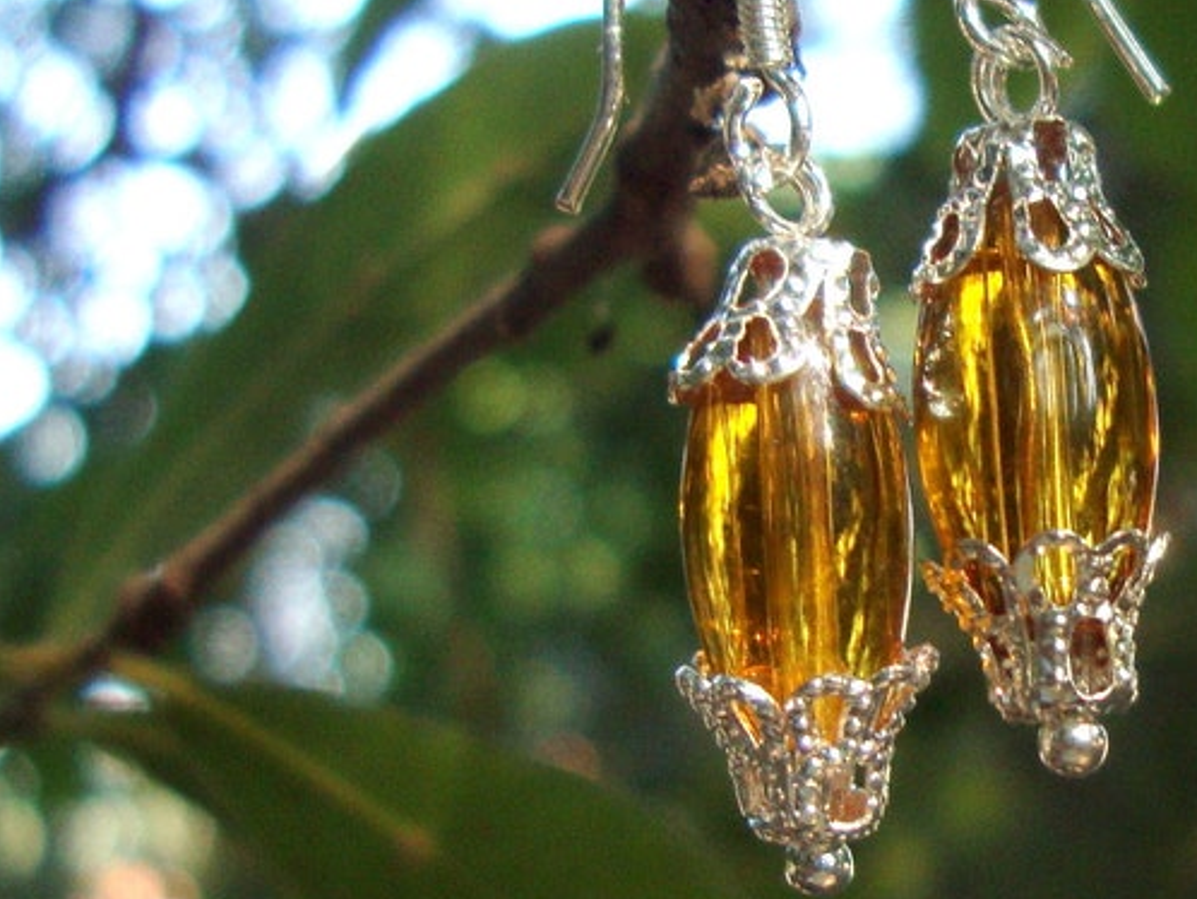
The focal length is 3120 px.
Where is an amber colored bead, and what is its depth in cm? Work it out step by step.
Location: (1034, 400)
Edge pixels: (1001, 183), (1058, 602)
Size in pixels = sqrt((1058 - 1001)^2 + (602 - 183)^2) = 423 px
Physical size ≈ 1.6 cm
Depth = focal length * physical size / size in pixels = 3120 * 1.6 / 423 = 11.8 cm
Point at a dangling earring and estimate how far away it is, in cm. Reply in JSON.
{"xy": [794, 436], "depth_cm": 11.4}
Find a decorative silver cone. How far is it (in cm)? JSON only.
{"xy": [811, 758], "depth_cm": 11.2}
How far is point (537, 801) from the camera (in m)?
0.155
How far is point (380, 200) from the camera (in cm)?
17.2
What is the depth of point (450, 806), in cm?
15.4
